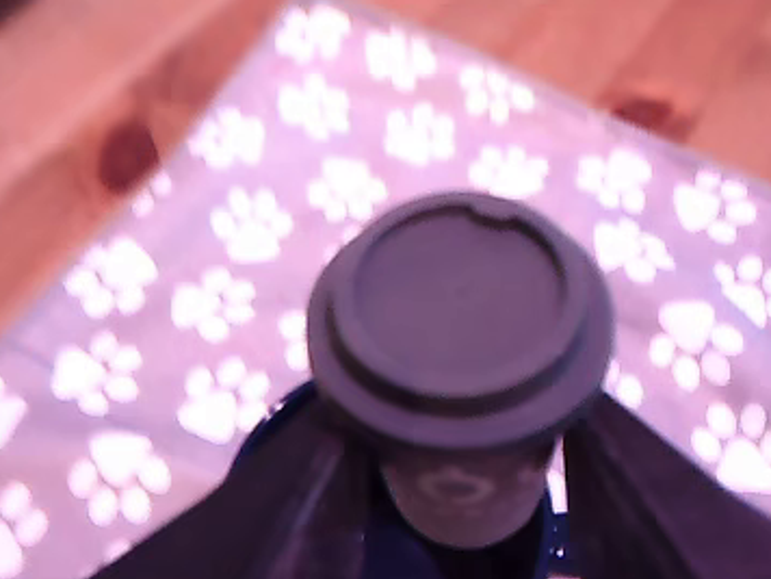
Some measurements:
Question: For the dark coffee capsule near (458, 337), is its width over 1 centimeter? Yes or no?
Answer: yes

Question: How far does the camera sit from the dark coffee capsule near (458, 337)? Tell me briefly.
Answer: The depth of the dark coffee capsule near (458, 337) is 4.0 inches.

